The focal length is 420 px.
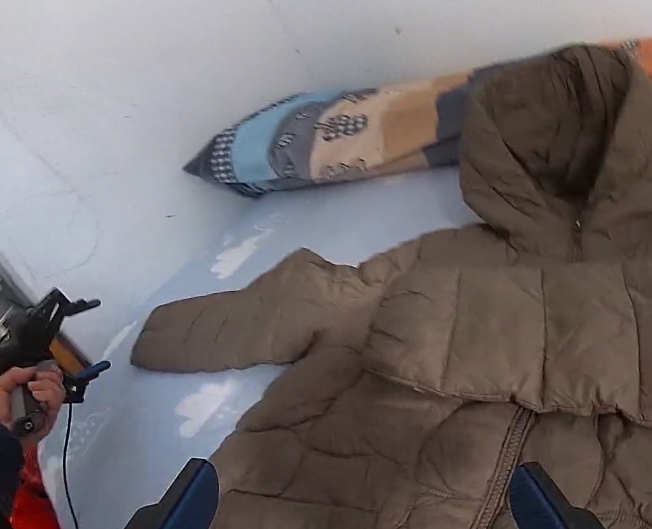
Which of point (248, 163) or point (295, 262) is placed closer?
point (295, 262)

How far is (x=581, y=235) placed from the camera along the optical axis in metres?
0.371

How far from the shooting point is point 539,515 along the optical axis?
7.5cm

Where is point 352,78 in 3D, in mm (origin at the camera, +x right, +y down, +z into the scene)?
(72, -604, 1237)

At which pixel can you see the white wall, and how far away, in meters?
(234, 19), 1.084 meters

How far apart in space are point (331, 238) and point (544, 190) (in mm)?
358

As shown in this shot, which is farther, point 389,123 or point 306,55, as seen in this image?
point 306,55

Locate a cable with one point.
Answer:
(64, 465)

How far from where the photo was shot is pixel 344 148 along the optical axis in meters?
0.819

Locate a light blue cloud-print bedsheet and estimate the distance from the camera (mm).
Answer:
(207, 263), 895 mm

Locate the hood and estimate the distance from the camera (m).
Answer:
[572,155], 0.442 m

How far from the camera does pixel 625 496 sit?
0.515 ft

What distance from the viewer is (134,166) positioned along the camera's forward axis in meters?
0.897

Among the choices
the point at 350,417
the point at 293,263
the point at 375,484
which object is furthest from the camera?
the point at 293,263

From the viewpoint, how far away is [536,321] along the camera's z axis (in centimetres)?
25.4

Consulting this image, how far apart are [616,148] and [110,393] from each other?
803mm

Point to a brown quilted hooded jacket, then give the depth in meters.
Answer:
[504,425], 0.241 meters

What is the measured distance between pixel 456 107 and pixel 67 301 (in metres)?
0.687

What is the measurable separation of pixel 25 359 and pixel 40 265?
0.421 metres

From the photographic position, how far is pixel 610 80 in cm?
36.5

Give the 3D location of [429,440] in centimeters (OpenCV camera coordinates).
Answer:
(7.1, 12.0, 26.1)

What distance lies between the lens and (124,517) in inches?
14.69

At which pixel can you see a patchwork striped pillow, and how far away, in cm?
(369,134), 79.5 cm
